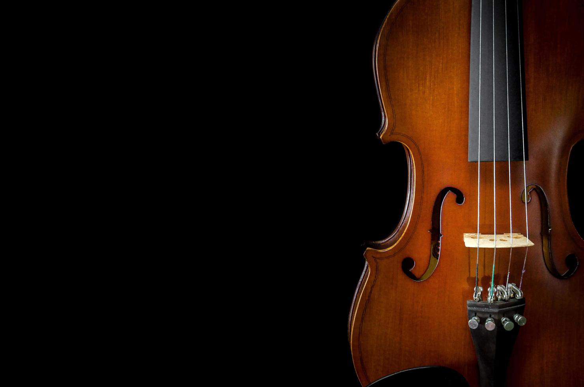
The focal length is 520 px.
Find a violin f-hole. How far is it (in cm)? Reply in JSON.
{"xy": [547, 235], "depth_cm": 36.2}
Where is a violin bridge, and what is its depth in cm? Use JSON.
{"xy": [500, 240], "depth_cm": 34.9}
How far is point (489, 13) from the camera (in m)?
0.358
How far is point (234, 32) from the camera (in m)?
0.428
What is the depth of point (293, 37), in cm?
44.0
